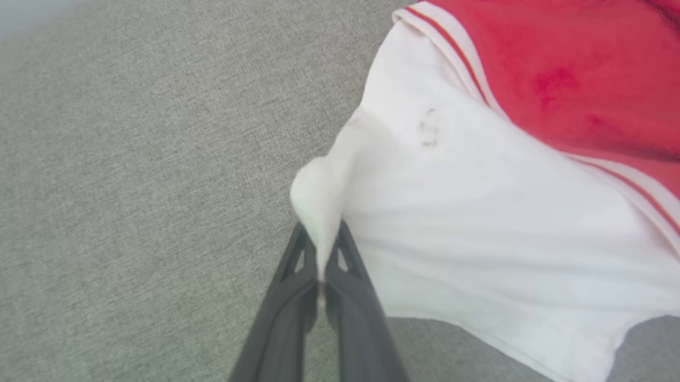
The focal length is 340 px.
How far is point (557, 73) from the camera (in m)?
0.149
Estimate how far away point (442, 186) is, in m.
0.132
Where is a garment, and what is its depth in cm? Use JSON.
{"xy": [540, 177], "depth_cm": 12.9}
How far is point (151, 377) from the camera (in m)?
0.129
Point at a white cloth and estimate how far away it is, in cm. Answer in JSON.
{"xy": [512, 252], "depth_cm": 12.3}
